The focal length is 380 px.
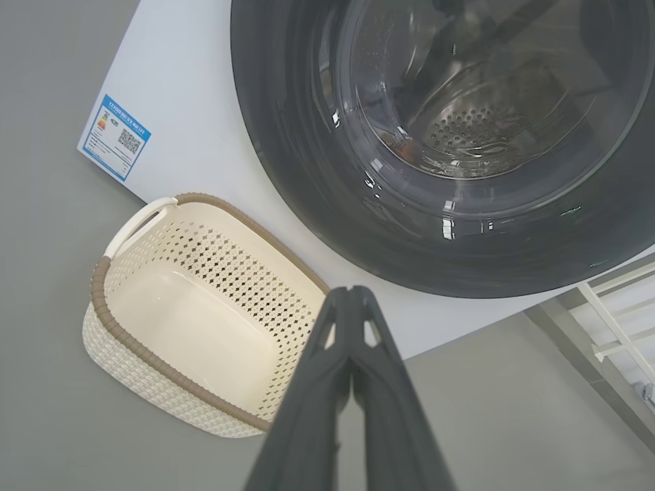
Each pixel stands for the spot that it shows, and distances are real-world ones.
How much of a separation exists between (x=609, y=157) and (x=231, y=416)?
437mm

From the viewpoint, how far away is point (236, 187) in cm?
48.2

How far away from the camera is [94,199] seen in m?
0.517

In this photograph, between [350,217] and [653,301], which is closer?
[350,217]

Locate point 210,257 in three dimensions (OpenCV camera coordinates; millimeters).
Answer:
(-161, 17, 534)

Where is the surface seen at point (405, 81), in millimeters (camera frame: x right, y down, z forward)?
(81, -171, 375)

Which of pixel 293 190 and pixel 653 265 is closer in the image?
pixel 293 190

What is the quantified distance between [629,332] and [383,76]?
4.722 ft

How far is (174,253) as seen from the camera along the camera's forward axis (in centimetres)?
52.7

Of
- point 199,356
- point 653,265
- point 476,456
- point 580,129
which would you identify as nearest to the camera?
point 580,129

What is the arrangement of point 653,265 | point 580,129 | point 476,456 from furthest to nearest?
1. point 653,265
2. point 476,456
3. point 580,129

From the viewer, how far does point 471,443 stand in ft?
2.515

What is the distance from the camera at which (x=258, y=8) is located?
31.5 cm

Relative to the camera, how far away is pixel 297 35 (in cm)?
33.0

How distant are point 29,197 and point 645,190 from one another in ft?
2.193

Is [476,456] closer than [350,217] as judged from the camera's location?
No

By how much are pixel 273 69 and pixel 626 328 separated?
1.511 meters

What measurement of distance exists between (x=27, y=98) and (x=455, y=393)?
920 millimetres

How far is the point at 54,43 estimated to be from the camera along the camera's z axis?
59.2 centimetres

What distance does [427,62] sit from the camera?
1.176ft

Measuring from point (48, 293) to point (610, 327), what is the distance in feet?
5.124

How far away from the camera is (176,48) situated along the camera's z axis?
0.386 metres

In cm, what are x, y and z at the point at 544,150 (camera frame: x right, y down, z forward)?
(22.4, -9.7, 36.3)
